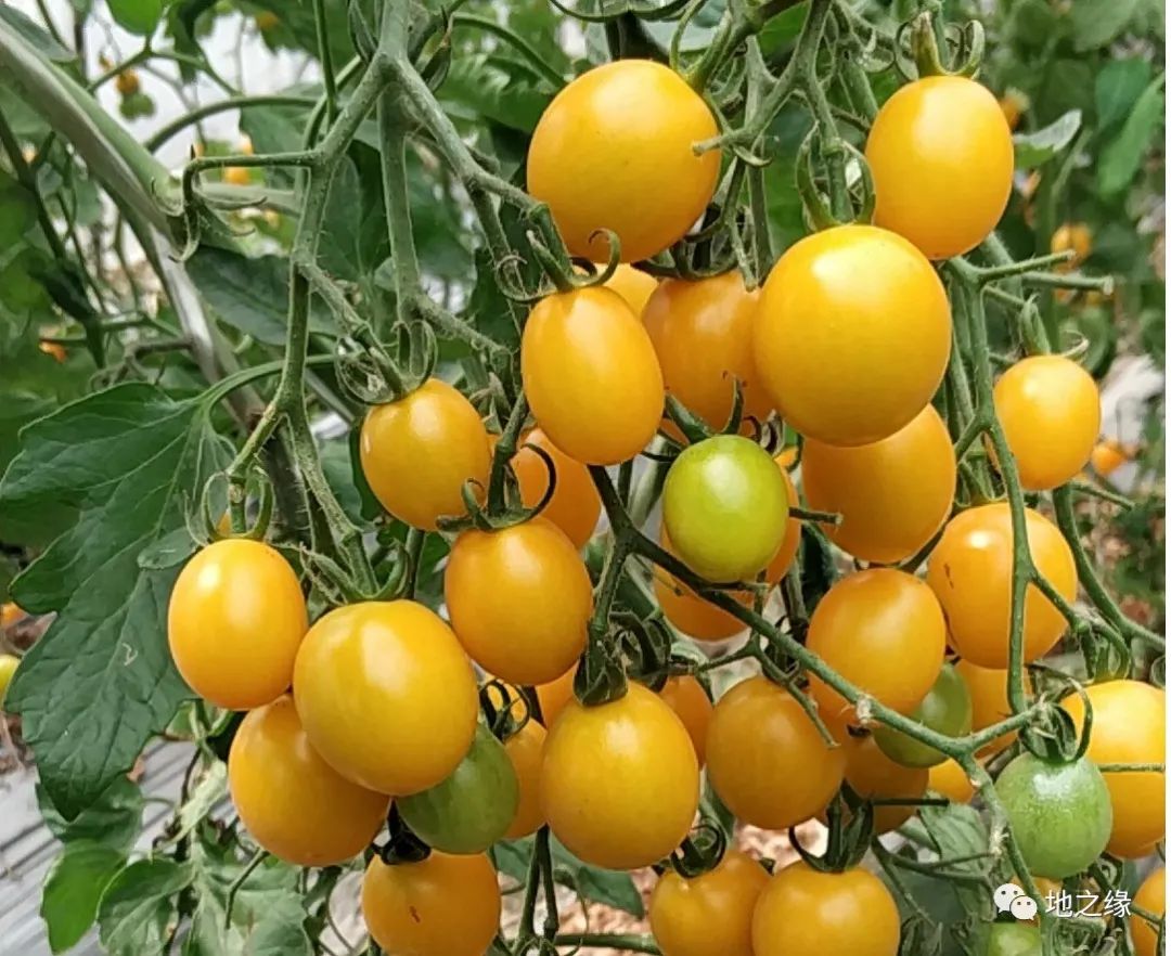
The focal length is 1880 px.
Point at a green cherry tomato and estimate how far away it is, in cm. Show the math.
Position in the image: (725, 508)
Edge pixels: (721, 436), (730, 581)
Apparent size = √((730 - 721)² + (581 - 436)²) = 145 px
Real size ≈ 2.2 cm
Distance from the camera = focal length · real size / apparent size = 1880 · 2.2 / 145 = 28.5 cm
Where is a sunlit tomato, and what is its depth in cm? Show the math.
Position in the image: (851, 334)
Edge pixels: (835, 443), (867, 225)
Apparent size = √((867 - 835)² + (443 - 225)²) = 220 px
Real size ≈ 3.2 cm
Distance from the camera = focal length · real size / apparent size = 1880 · 3.2 / 220 = 27.3 cm
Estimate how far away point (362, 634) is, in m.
0.293
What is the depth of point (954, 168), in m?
0.286
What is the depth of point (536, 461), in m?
0.324
